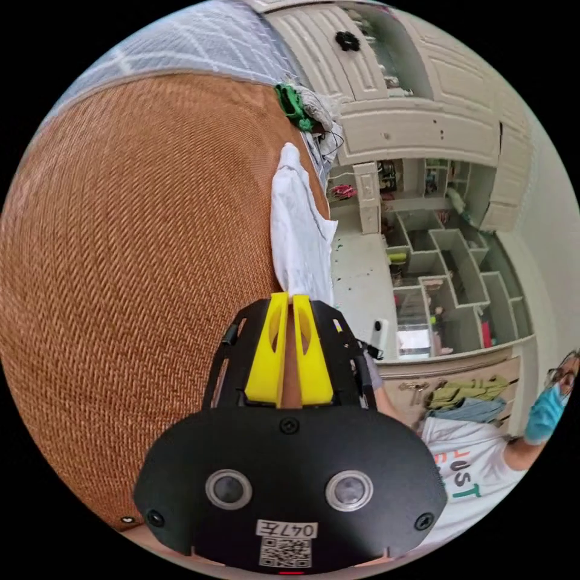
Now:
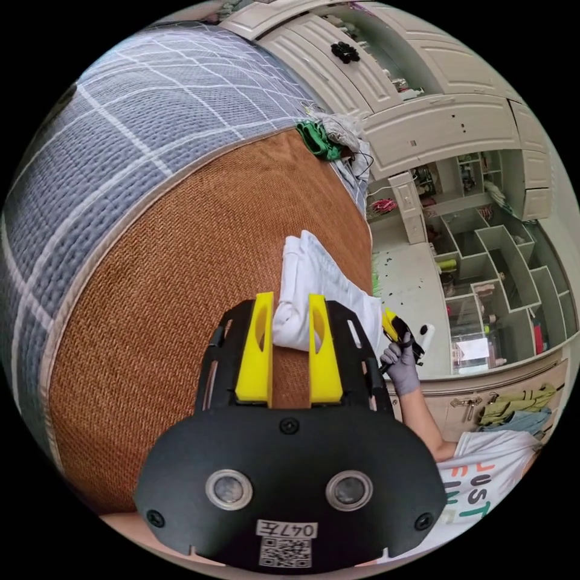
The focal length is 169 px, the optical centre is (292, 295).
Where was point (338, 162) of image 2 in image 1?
[308, 135]
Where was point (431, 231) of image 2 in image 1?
[384, 224]
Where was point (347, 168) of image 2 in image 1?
[315, 144]
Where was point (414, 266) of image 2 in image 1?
[364, 255]
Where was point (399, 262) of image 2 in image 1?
[349, 249]
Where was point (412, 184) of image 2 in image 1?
[376, 175]
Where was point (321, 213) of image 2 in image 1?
hidden
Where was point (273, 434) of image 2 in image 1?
on the gripper
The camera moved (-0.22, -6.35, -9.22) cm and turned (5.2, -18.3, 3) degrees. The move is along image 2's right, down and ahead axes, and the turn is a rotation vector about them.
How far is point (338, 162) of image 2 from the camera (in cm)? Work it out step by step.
Match in image 1: (308, 135)
Lens distortion: too large to triangulate
Estimated depth ≈ 87.9 cm
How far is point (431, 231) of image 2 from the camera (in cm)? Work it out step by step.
Match in image 1: (384, 224)
Lens distortion: too large to triangulate
Estimated depth ≈ 225.7 cm
